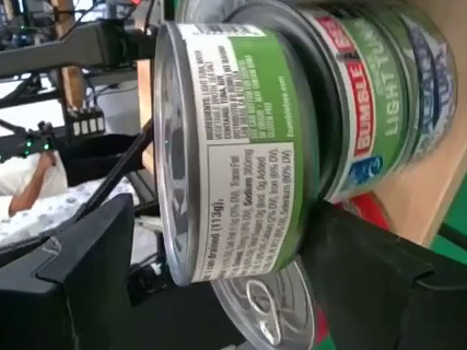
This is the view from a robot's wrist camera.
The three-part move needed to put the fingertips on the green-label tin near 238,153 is 0.2 centimetres to the right, 2.4 centimetres up and 1.2 centimetres back.
